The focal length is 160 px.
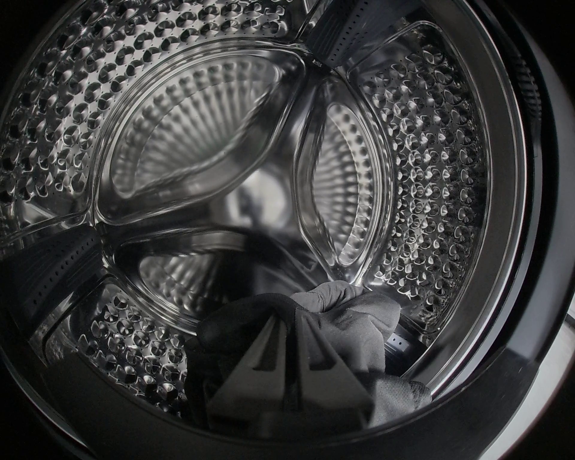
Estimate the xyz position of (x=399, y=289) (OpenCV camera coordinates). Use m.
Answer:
(0.187, 0.101, 0.217)

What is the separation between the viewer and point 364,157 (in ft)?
0.900

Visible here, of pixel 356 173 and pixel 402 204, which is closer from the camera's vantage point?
pixel 402 204

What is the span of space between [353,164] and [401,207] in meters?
0.131

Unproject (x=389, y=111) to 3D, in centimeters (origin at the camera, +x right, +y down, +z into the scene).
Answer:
(15.6, -18.2, 17.5)

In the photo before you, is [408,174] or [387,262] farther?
[387,262]

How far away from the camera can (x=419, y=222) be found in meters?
0.201

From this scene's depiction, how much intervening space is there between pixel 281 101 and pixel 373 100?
0.499 feet

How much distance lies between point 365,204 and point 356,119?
0.166 meters

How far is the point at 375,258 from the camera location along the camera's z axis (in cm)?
27.7

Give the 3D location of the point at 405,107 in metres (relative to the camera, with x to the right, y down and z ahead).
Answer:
(0.168, -0.173, 0.151)

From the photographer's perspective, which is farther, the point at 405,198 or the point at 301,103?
the point at 405,198

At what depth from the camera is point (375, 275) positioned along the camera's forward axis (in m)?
0.269

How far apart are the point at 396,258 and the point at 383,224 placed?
6.9 cm

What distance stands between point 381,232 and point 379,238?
0.042ft

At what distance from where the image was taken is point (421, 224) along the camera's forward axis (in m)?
0.199

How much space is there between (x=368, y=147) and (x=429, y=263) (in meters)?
0.227

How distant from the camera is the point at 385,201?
265 mm

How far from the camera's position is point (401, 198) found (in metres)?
0.231

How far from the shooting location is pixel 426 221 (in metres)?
0.190

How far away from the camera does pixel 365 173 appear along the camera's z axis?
288mm

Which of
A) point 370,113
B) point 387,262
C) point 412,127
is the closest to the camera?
point 412,127

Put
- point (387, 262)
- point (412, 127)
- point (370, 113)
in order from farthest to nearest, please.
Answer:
point (387, 262) > point (370, 113) > point (412, 127)
